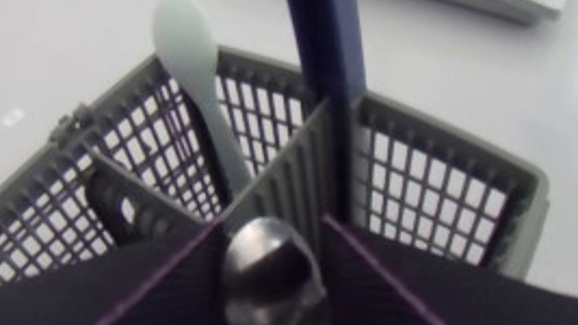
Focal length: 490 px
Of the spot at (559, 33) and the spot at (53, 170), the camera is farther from the spot at (559, 33).
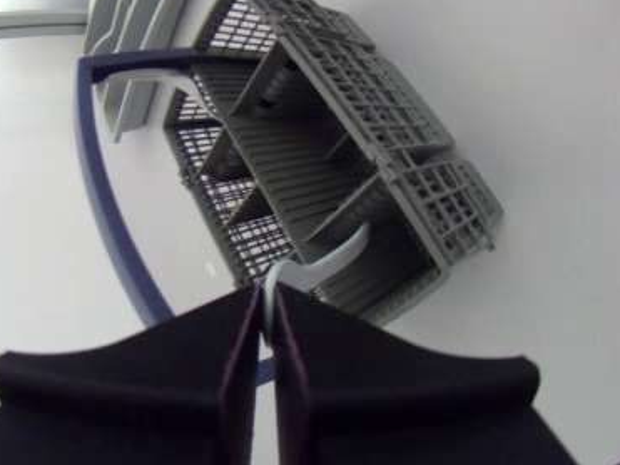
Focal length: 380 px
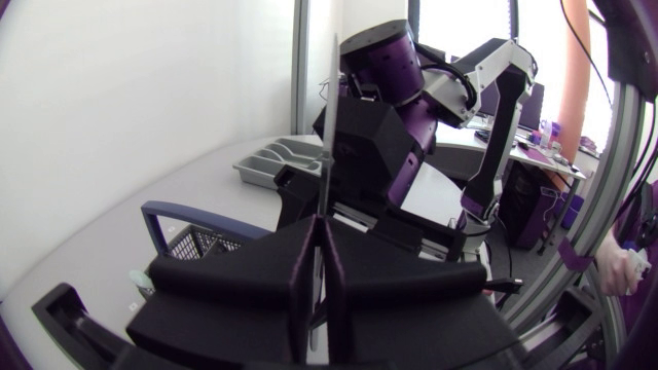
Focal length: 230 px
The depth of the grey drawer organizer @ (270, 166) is 71.9 centimetres.
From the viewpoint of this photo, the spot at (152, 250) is 40.0 centimetres away.
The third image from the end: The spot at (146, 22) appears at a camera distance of 42.3 centimetres.
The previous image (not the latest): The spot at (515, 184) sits 23.0 centimetres from the camera.
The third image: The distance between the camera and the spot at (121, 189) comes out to 53.9 centimetres.
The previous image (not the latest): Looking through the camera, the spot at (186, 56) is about 23.6 centimetres away.
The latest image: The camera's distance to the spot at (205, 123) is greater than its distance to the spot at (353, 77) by 69.7 centimetres.
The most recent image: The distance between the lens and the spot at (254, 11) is 91.4 centimetres.
